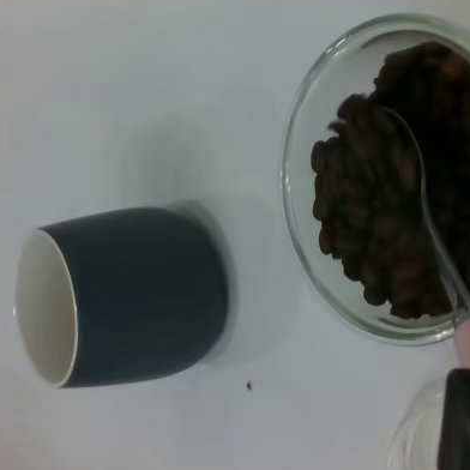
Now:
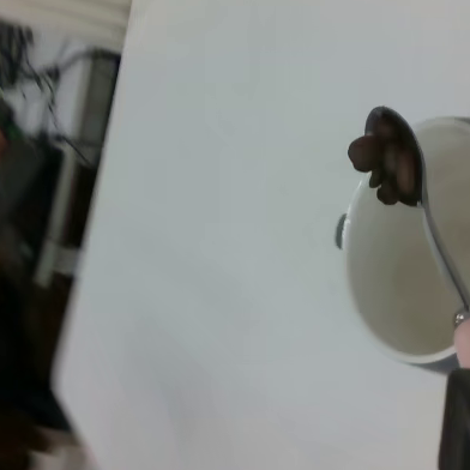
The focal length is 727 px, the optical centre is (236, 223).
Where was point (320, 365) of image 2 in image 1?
[89, 408]
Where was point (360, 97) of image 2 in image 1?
[58, 202]
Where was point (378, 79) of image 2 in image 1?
[64, 187]
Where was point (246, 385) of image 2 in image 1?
[52, 448]
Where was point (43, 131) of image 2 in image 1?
out of view
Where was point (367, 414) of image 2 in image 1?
[121, 431]
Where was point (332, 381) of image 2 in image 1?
[98, 417]
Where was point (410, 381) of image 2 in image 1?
[136, 395]
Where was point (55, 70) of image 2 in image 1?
out of view
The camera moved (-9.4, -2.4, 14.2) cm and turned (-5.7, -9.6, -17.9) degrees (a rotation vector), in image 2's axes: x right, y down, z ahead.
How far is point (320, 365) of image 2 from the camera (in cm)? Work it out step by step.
Same point in image 1: (89, 408)
Lens distortion: small
Corrected for the turn = (89, 408) rotated by (5.7, 9.6, 17.9) degrees = (176, 297)
Parallax in x = 176 - 320 = -144 px
Pixels from centre = 176 - 236 = -60 px
Depth = (focal length * move right - pixels from centre * move ahead) / parallax = (727 * (-9.4) - (-60) * 14.2) / (-144) = (-6833.8 - (-852)) / (-144) = -5981.8 / (-144) = 41.5 cm
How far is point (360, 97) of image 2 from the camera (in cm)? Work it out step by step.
Same point in image 1: (58, 202)
Lens distortion: small
Corrected for the turn = (58, 202) rotated by (5.7, 9.6, 17.9) degrees = (206, 97)
Parallax in x = 206 - 360 = -154 px
Pixels from centre = 206 - 236 = -30 px
Depth = (focal length * move right - pixels from centre * move ahead) / parallax = (727 * (-9.4) - (-30) * 14.2) / (-154) = (-6833.8 - (-426)) / (-154) = -6407.8 / (-154) = 41.6 cm
